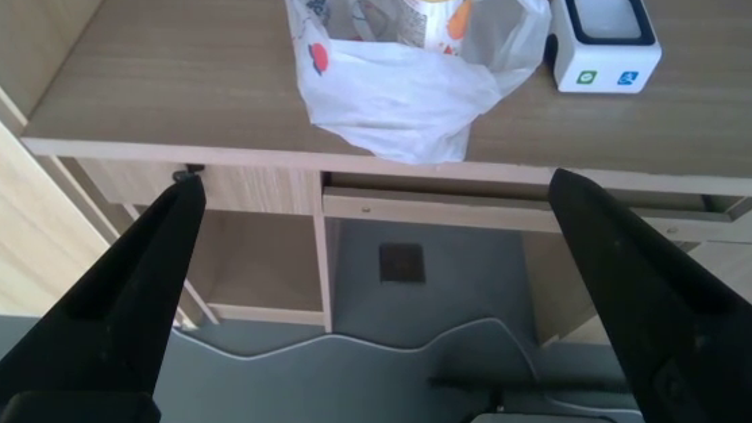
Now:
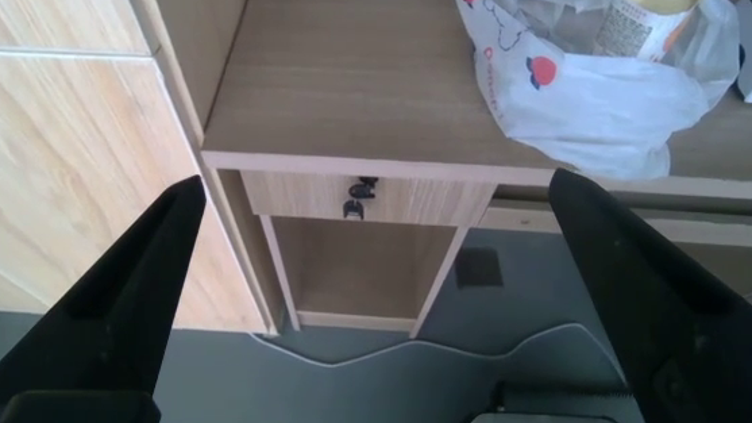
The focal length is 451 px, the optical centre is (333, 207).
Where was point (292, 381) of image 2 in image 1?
[206, 374]
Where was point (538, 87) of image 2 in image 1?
[320, 73]
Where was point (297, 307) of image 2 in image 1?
[207, 300]
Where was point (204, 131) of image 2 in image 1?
[28, 119]
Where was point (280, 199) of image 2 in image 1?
[125, 187]
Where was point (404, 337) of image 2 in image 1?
[320, 330]
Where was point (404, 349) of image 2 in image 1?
[320, 342]
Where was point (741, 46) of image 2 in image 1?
[554, 37]
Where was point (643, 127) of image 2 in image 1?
[421, 112]
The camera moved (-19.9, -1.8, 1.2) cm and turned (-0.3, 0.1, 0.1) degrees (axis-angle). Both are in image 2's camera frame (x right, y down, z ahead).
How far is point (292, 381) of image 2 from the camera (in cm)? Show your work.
Same point in image 1: (206, 374)
Lens distortion: small
Without the rotation = (206, 374) rotated by (0.3, -0.1, -0.1) degrees = (206, 372)
Disparity in x = 206 - 292 = -86 px
Pixels from centre = 206 - 333 = -127 px
Depth = (focal length * move right - pixels from centre * move ahead) / disparity = (451 * (-19.9) - (-127) * 1.2) / (-86) = (-8974.9 - (-152.4)) / (-86) = -8822.5 / (-86) = 102.6 cm
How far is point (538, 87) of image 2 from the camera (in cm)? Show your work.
Same point in image 1: (320, 73)
Lens distortion: small
Without the rotation = (320, 73) rotated by (0.3, -0.1, -0.1) degrees = (319, 70)
Disparity in x = 319 - 538 = -219 px
Pixels from centre = 319 - 333 = -14 px
Depth = (focal length * move right - pixels from centre * move ahead) / disparity = (451 * (-19.9) - (-14) * 1.2) / (-219) = (-8974.9 - (-16.8)) / (-219) = -8958.1 / (-219) = 40.9 cm
